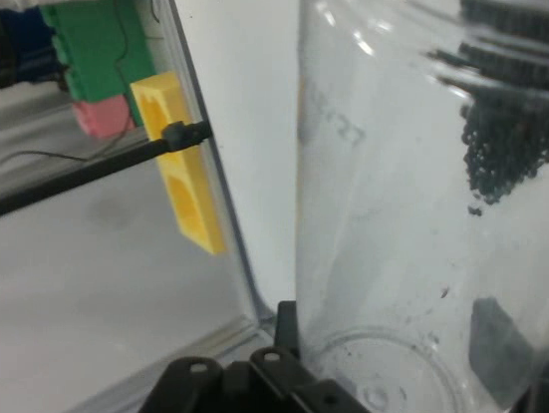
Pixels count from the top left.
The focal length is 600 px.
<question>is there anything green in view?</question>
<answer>Yes, there's a green piece at the upper left.</answer>
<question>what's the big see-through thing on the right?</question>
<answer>a clear container</answer>
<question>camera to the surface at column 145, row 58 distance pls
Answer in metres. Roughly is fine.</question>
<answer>2.2</answer>
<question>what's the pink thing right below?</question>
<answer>the green piece</answer>
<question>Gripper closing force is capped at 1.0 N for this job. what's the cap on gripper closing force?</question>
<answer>The closing force is capped at 1.0 N.</answer>
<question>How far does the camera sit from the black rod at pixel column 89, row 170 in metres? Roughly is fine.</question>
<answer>0.8</answer>
